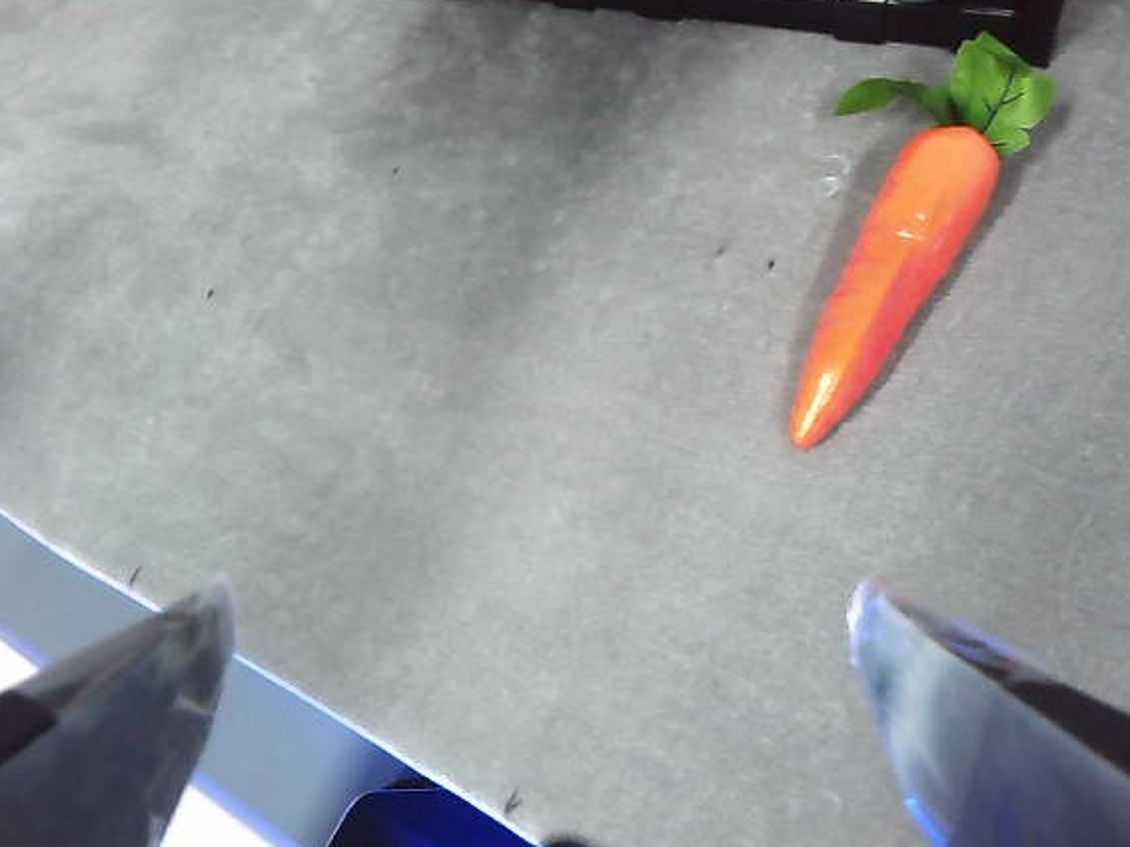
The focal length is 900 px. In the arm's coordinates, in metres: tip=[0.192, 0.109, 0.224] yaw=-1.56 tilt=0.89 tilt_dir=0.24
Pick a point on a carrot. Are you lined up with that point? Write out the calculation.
Carrot: at (895, 266)
Spot straight below the gripper: (706, 791)
Gap right in the picture ≈ 0.088 m
Gap up in the picture ≈ 0.182 m
Picture right, in the arm's axes = (cos(yaw), sin(yaw)) = (cos(-1.56), sin(-1.56)) = (0.011, -1.000)
Picture up, in the arm's axes = (-sin(yaw), cos(yaw)) = (1.000, 0.011)
Move = gap right × picture right + gap up × picture up = 0.088 × (0.011, -1.000) + 0.182 × (1.000, 0.011) = (0.183, -0.086) m
New position = tip + move = (0.192, 0.109) + (0.183, -0.086) = (0.375, 0.023) m
Distance to move = √(0.183² + (-0.086)²) = 0.202 m
Lined up (within 0.02 m)? 0.202 ≥ 0.02, so no
